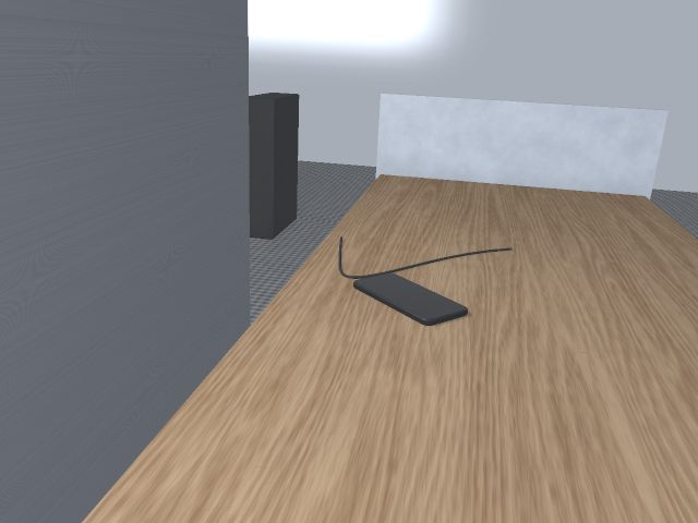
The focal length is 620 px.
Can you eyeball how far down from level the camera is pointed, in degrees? 19
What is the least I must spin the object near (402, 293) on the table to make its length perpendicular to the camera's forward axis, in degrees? 54
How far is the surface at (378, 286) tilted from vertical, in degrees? 90
